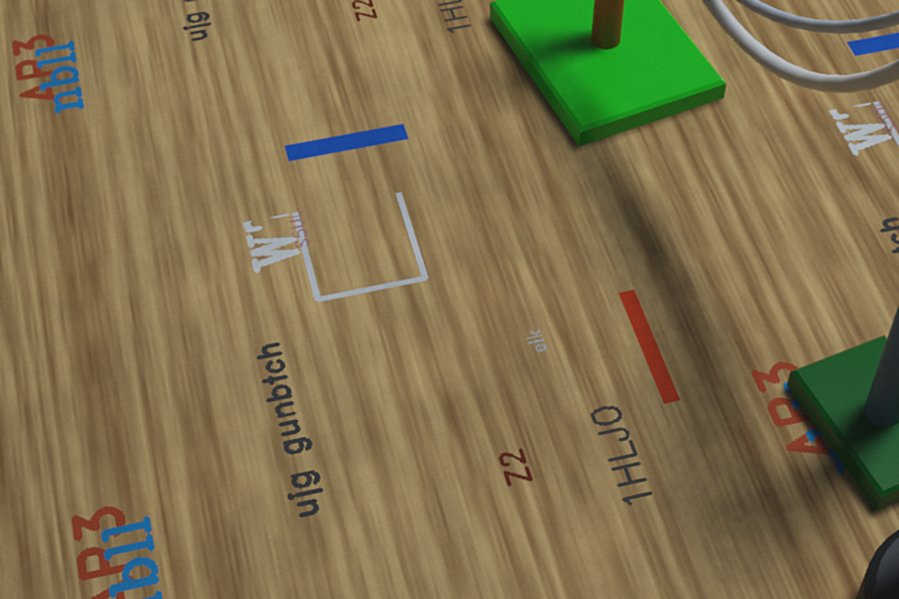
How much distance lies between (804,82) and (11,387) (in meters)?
0.401

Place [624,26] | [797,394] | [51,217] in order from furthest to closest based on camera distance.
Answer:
[624,26], [51,217], [797,394]

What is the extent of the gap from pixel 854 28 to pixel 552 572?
0.268 metres

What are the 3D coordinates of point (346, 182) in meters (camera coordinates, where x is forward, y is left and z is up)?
(0.872, 0.055, 0.063)

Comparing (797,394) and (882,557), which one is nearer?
(882,557)

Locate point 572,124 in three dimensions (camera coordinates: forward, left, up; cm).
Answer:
(88.2, -6.7, 9.5)

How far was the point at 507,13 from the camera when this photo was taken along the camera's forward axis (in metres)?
0.932

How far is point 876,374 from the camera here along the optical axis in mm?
737

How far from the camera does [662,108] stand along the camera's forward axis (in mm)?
890

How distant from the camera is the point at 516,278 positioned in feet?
2.720

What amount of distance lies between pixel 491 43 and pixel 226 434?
30.1 centimetres

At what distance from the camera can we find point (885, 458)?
74.2 cm

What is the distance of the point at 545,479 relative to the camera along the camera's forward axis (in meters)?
0.754

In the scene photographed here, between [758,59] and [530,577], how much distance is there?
0.851ft

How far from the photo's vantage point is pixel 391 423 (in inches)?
30.46

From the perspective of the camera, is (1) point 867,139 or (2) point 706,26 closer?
(1) point 867,139

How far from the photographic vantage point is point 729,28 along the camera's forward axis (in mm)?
769

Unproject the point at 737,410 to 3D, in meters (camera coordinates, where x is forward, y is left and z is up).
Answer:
(0.777, -0.138, -0.053)

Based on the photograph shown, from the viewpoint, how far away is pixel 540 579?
0.721m

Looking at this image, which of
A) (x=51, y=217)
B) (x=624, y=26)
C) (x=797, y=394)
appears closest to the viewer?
(x=797, y=394)

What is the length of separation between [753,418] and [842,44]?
273 millimetres

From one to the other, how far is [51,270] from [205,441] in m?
0.138

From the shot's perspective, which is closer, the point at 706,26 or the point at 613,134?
the point at 613,134
